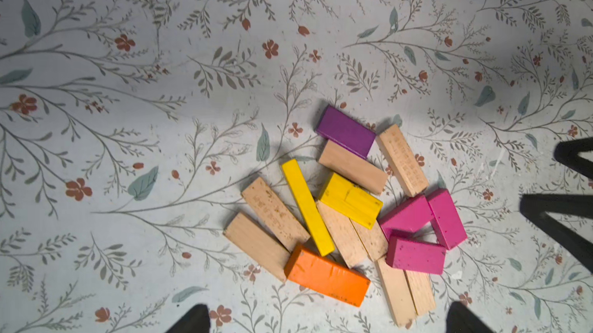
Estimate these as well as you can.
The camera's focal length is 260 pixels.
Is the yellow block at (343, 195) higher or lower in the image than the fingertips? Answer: higher
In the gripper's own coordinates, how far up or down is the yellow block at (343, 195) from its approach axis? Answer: down by 1.9 in
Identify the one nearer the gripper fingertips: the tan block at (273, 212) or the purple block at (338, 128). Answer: the tan block
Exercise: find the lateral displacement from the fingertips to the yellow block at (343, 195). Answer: right by 0.7 in
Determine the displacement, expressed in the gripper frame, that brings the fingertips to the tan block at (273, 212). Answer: left by 2.0 in, down by 2.4 in, forward by 5.6 in
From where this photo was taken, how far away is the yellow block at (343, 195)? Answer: ~9.9 in
